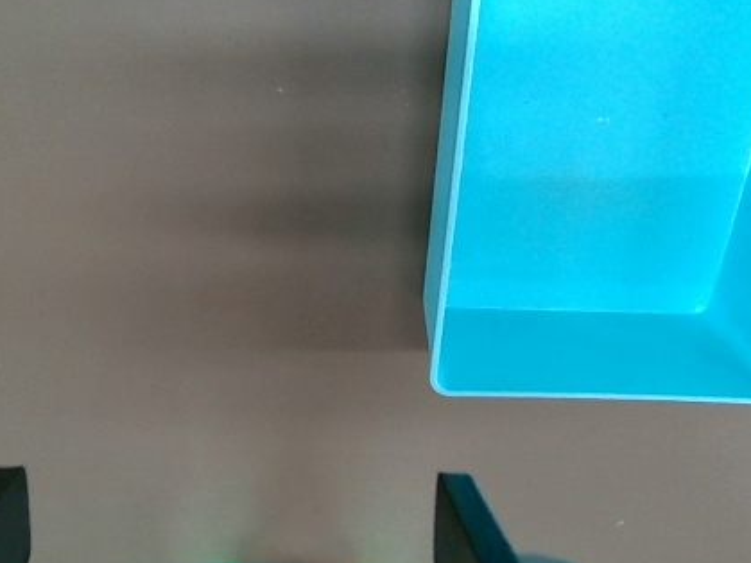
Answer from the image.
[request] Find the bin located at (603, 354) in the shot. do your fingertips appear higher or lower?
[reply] Lower.
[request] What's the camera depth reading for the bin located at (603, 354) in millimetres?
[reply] About 486 mm.
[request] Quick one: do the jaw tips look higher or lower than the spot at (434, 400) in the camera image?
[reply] Lower.
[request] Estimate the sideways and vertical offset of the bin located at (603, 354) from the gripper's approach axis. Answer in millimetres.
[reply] Right by 238 mm and down by 59 mm.
